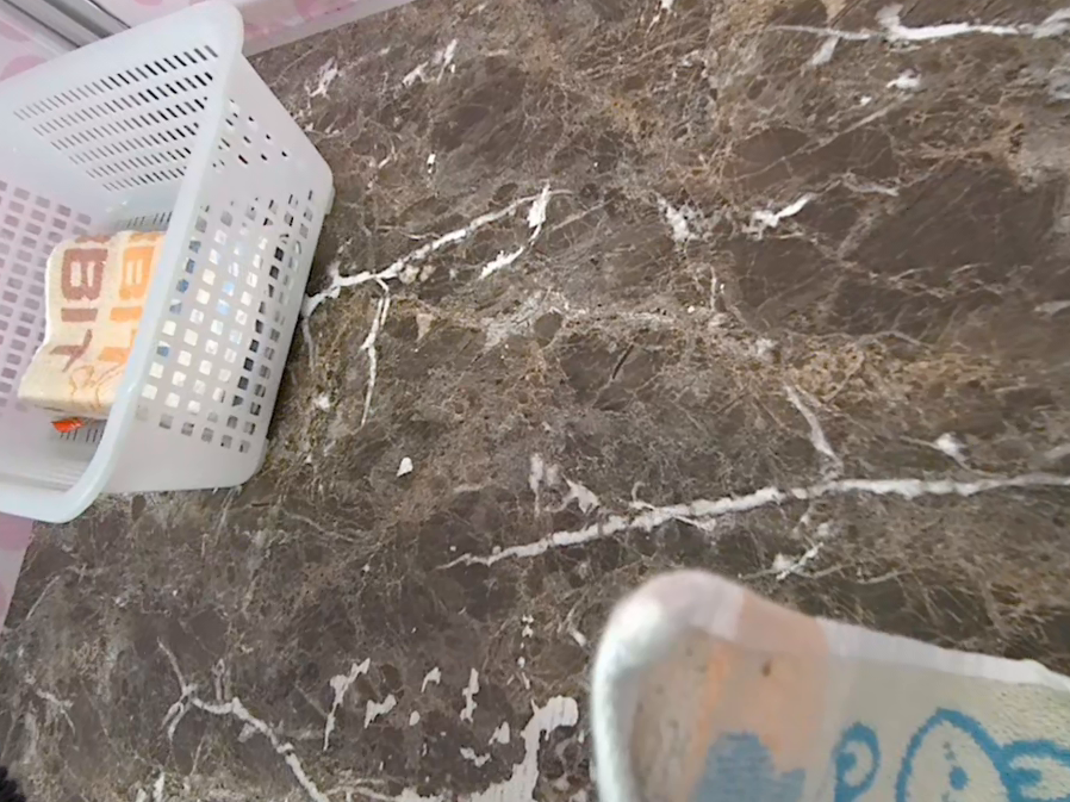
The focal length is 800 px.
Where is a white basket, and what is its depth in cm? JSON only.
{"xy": [142, 132], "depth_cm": 54.2}
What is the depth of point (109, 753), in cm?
47.4
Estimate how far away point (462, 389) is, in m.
0.407
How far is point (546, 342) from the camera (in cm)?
38.7
